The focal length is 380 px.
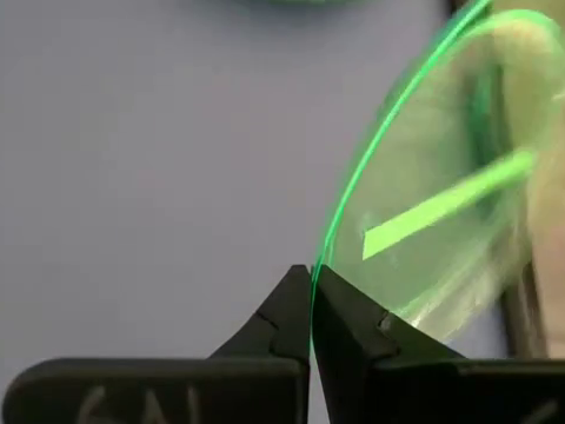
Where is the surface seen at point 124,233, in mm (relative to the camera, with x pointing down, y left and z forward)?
(15, 108, 256)

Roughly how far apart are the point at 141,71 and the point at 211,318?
0.18m

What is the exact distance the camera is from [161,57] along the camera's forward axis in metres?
0.27

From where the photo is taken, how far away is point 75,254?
245 mm

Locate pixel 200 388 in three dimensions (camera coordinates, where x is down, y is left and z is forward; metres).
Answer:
(0.016, 0.008, 0.035)

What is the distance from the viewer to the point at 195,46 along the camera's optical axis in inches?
10.94

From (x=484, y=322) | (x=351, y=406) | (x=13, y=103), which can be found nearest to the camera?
(x=351, y=406)

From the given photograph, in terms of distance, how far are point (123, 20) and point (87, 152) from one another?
0.313ft

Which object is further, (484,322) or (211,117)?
(484,322)

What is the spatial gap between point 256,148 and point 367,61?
0.13 metres

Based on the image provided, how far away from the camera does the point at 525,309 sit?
37.1 cm

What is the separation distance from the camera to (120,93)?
25.8cm

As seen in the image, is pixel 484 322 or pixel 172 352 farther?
pixel 484 322

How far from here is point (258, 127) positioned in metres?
0.29

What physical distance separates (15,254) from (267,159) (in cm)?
18.2

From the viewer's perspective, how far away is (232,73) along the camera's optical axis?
0.945 ft

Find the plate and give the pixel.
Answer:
(445, 200)

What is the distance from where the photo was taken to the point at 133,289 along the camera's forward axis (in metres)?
0.26
